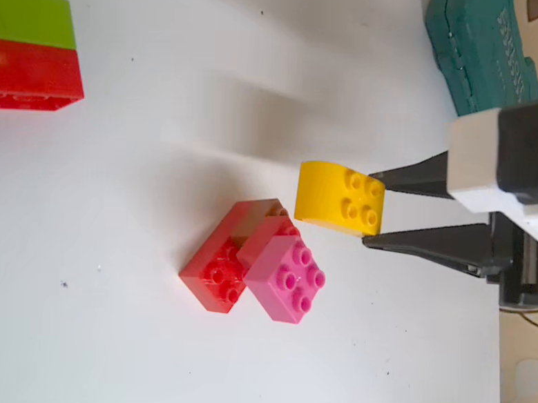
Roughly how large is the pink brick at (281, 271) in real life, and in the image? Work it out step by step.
True size ≈ 4.5 cm
Endpoints: (264, 249), (309, 308)
Apparent size = √((309 - 264)² + (308 - 249)²) = 74 px
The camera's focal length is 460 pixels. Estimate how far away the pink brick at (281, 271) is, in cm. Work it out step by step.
Distance from the camera = focal length × true size / apparent size = 460 × 4.5 / 74 = 28.0 cm
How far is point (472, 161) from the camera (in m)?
0.189
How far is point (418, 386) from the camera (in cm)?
51.0
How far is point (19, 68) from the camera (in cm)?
18.2
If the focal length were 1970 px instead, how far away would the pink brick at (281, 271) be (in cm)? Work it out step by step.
Distance from the camera = focal length × true size / apparent size = 1970 × 4.5 / 74 = 119.8 cm
